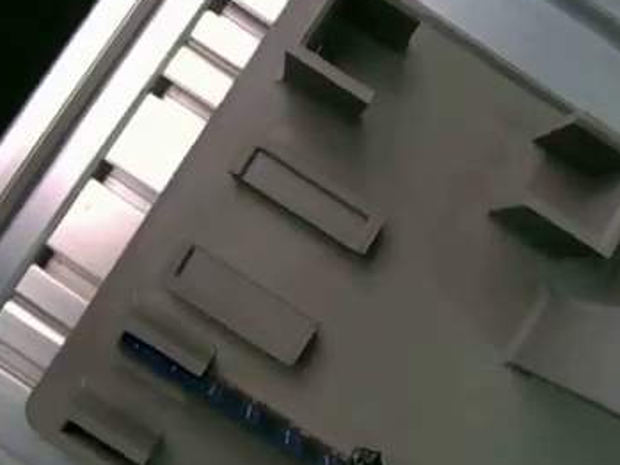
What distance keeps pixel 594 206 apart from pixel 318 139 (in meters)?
0.102

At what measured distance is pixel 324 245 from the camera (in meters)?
0.266

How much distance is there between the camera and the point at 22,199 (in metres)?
0.268

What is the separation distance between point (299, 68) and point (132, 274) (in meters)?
0.098

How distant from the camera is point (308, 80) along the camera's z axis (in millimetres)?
247

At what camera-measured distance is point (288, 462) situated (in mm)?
265

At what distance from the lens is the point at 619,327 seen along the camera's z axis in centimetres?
20.1

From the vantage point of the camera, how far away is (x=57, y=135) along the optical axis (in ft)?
0.887

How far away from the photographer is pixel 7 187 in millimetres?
266

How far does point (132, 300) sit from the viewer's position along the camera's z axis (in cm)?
26.2

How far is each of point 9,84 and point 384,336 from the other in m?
0.906

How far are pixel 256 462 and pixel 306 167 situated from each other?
111 millimetres

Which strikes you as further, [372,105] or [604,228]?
[372,105]

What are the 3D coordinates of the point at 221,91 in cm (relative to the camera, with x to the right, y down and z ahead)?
(-3.4, -5.5, 27.1)

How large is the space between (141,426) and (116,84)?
13.0 centimetres

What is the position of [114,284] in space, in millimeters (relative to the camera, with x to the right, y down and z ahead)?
(-73, 20, 263)

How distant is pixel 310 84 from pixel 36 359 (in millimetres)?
146

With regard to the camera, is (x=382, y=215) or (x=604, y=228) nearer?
(x=604, y=228)

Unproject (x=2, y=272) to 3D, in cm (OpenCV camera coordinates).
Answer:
(-11.8, 1.5, 26.7)

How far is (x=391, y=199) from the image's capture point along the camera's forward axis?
26.7 cm
